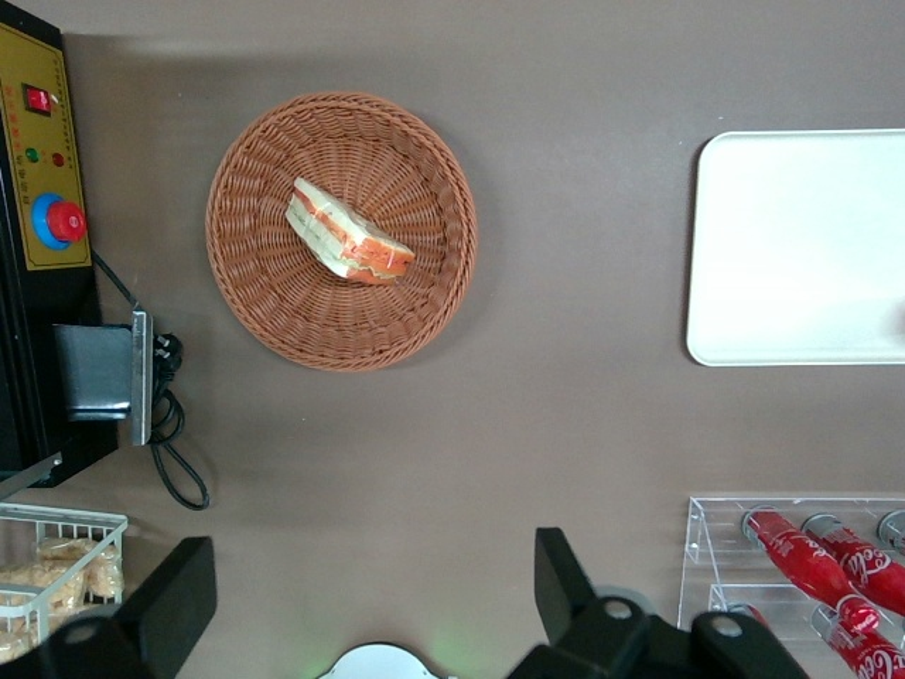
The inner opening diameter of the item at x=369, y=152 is 270 mm.
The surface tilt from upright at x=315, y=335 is 48 degrees.
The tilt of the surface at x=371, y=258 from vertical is 33 degrees.
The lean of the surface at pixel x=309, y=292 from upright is 78 degrees.
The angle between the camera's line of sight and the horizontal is 79 degrees.
